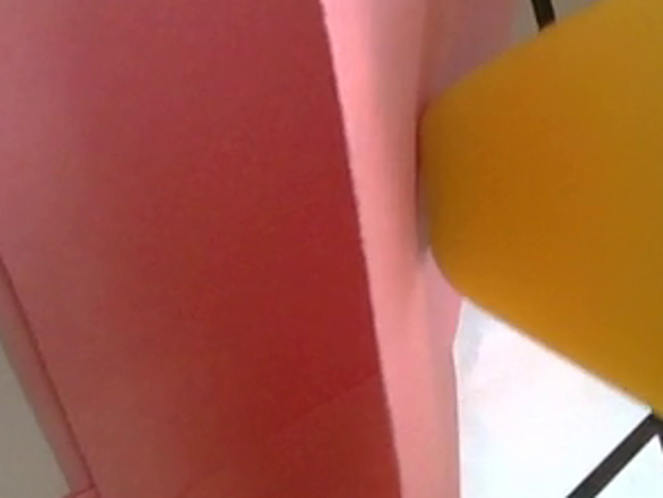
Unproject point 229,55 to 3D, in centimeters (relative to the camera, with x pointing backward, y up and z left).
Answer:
(-9.3, 1.9, 1.0)

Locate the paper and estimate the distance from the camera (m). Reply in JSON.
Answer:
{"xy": [166, 130], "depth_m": 0.089}

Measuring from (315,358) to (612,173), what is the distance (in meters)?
0.052

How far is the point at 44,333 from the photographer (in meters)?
0.082

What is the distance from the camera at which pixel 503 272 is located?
0.202 feet

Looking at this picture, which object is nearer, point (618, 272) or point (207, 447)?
point (618, 272)

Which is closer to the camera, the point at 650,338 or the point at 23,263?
the point at 650,338

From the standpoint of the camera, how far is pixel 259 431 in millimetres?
94

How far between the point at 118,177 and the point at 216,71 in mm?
15

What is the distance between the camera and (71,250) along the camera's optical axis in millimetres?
83

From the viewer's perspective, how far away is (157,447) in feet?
0.287

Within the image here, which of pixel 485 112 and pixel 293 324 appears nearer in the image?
pixel 485 112

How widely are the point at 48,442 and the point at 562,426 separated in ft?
0.231

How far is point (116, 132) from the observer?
86mm

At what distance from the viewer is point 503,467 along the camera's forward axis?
11.4 centimetres

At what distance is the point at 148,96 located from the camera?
0.088 meters

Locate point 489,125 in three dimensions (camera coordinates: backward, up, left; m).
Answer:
(-0.061, 0.008, -0.011)
